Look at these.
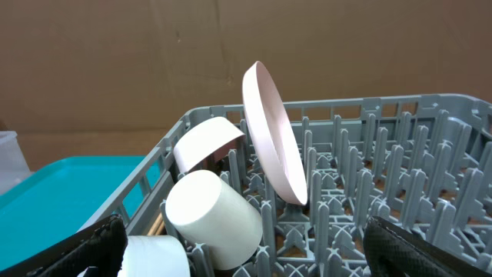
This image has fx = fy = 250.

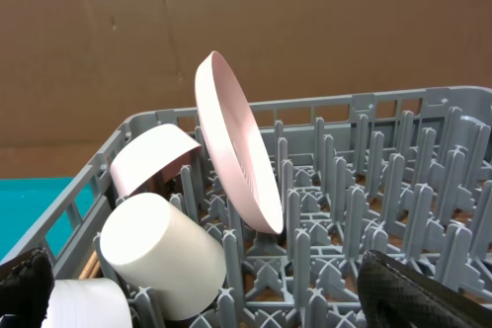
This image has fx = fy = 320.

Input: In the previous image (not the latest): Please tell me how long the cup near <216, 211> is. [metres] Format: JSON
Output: {"estimate_m": 0.10}
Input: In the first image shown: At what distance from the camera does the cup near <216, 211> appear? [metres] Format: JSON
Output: {"estimate_m": 0.21}
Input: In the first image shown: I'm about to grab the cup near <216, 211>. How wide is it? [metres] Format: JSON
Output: {"estimate_m": 0.06}
